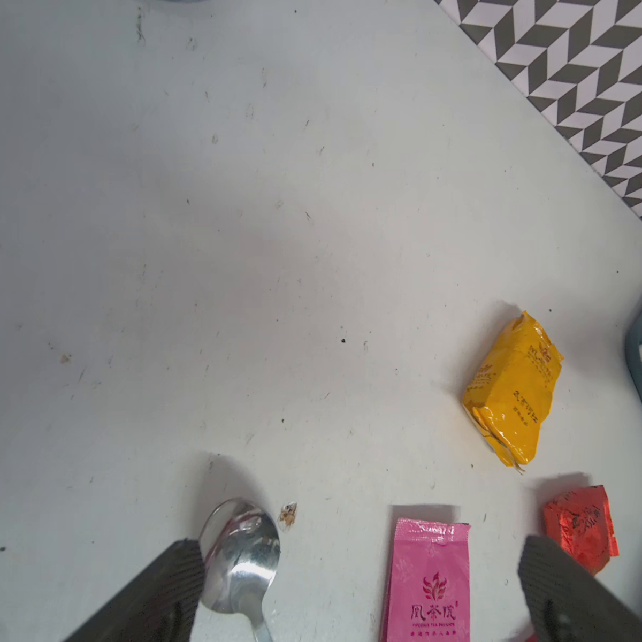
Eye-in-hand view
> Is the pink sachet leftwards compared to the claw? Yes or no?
No.
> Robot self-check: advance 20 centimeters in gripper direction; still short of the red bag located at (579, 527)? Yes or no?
No.
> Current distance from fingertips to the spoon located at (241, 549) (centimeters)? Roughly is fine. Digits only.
9
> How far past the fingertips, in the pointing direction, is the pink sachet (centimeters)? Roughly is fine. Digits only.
7
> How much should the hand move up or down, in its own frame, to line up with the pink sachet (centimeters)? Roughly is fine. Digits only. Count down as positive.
13
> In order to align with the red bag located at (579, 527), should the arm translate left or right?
right
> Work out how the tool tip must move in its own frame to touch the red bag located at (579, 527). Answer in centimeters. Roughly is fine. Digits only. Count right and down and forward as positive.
[20, 17, 12]
